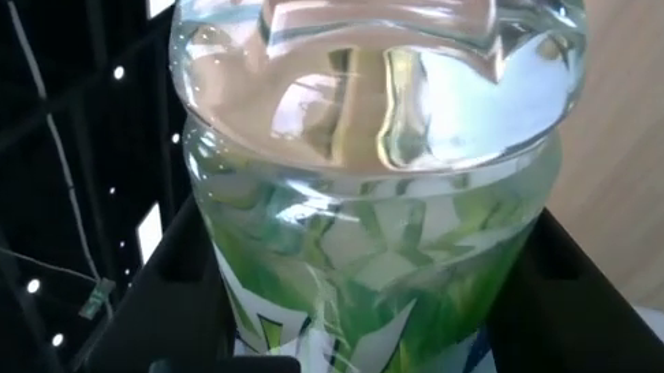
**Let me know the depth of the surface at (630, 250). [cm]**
Roughly 21.6 cm.

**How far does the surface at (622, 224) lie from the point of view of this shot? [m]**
Roughly 0.227 m.

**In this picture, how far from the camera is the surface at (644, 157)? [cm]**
Roughly 22.4 cm.

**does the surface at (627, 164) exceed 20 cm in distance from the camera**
Yes.

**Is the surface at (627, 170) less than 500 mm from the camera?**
Yes.

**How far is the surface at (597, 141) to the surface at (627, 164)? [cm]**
Roughly 4.1 cm.

